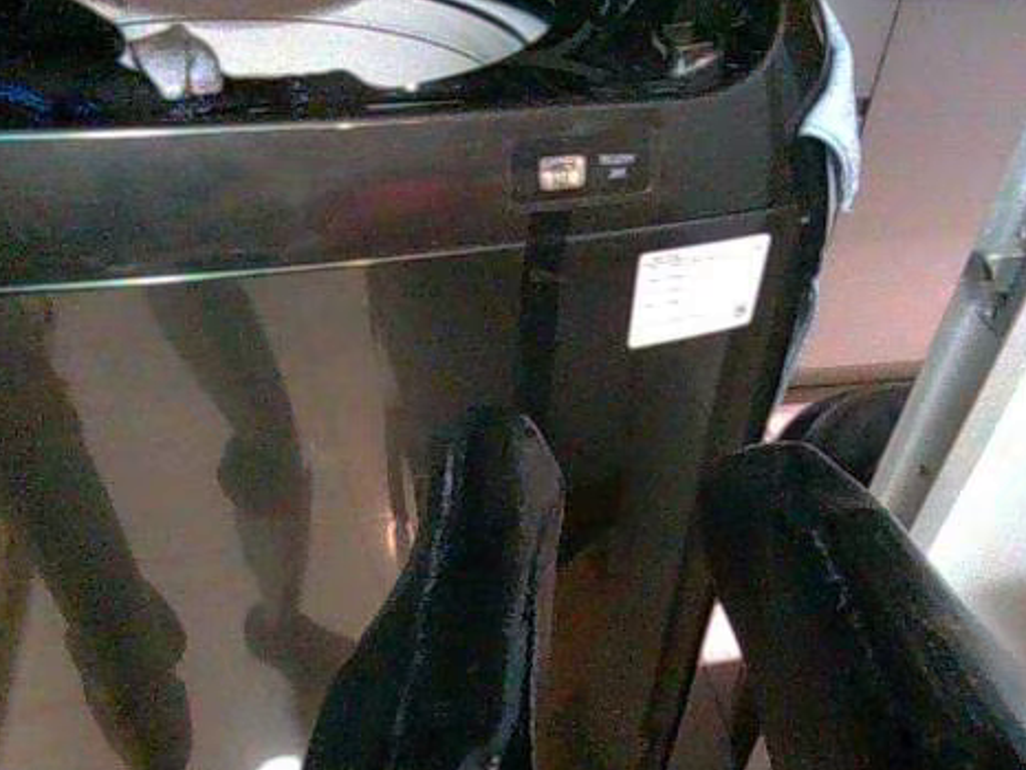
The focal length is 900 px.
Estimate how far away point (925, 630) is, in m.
0.066
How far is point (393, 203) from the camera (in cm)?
31.8
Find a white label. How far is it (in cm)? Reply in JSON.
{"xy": [699, 289], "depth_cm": 37.1}
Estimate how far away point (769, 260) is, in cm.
37.5
